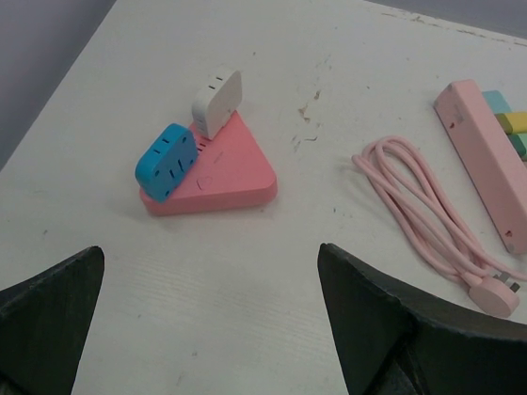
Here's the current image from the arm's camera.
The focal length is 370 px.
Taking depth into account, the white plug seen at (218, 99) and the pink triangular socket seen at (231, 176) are 7 cm apart.
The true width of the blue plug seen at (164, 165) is 6 cm.
